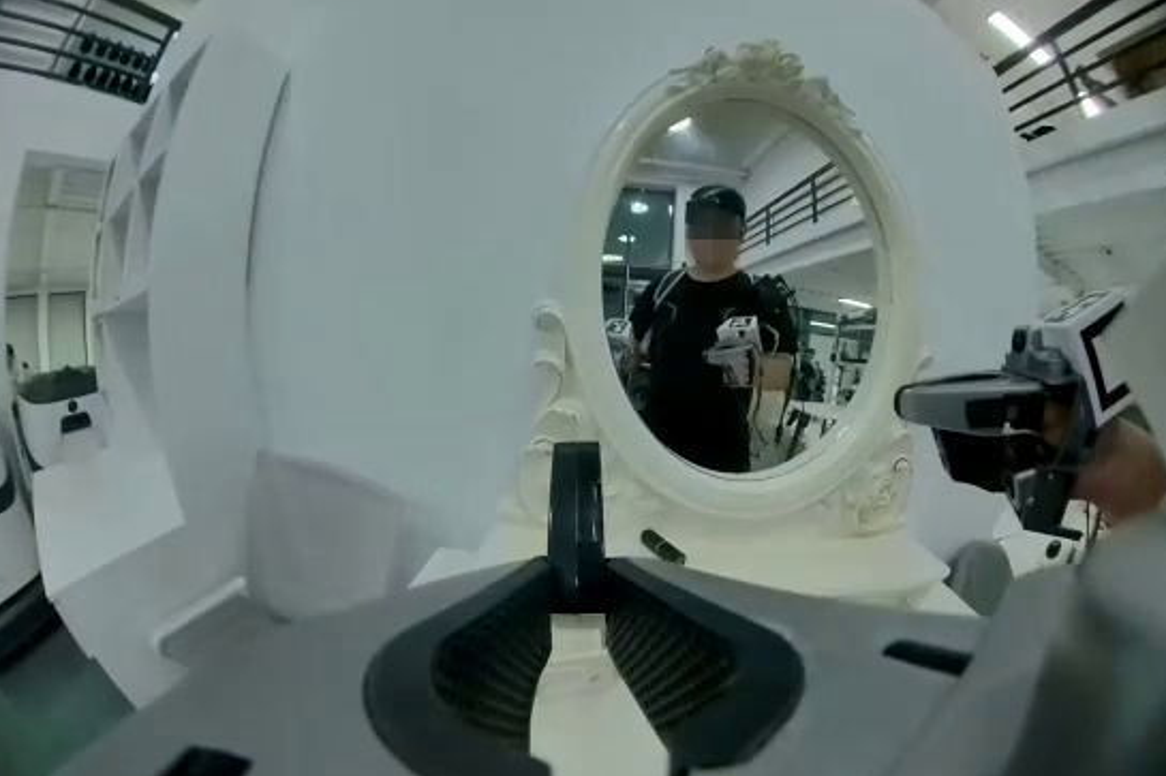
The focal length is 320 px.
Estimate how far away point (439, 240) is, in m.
0.454
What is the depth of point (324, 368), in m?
0.545
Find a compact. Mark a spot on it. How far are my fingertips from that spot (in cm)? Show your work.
Where the fingertips would meet: at (591, 553), depth ≈ 11.0 cm
Compact: at (574, 503), depth ≈ 11.7 cm
Forward = object depth - fingertip depth = 11.7 - 11.0 = 0.7 cm
Right of the fingertips ≈ -0.6 cm
Down from the fingertips ≈ -1.7 cm
Total distance = sqrt(forward^2 + right^2 + down^2) = sqrt(0.7^2 + (-0.6)^2 + (-1.7)^2) = 1.9 cm
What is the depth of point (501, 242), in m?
0.431
